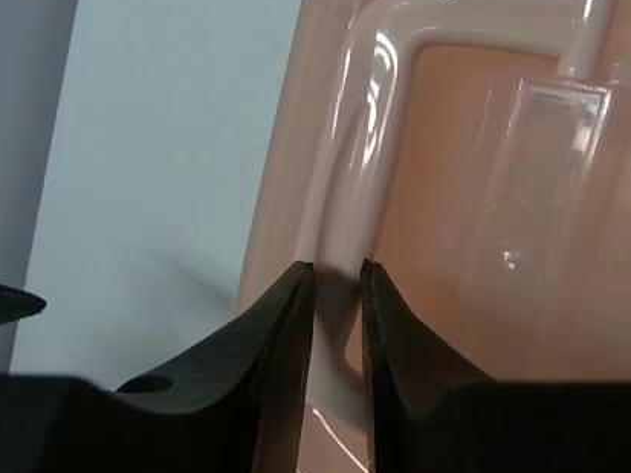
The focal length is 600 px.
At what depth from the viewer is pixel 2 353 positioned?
0.866 m

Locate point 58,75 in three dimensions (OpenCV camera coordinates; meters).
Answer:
(-0.326, -0.206, 0.777)

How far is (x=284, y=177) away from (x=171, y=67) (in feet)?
0.643

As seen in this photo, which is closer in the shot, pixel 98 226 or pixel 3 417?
pixel 3 417

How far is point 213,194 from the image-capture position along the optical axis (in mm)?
548

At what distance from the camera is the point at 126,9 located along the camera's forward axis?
650 mm

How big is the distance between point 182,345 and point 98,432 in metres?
0.560

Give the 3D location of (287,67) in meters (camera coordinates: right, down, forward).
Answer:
(-0.022, -0.137, 0.481)

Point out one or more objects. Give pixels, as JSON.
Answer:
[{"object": "white lid handle", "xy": [378, 125]}]

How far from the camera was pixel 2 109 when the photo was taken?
75.0cm

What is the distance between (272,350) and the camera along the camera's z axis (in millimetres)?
92

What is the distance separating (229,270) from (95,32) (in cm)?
35.8

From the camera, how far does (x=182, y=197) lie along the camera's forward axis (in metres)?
0.578

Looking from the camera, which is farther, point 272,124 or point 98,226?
point 98,226

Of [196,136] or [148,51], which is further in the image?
[148,51]

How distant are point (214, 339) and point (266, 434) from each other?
0.073ft

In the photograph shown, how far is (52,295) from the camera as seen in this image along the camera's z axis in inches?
29.97

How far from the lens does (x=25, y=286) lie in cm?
82.4
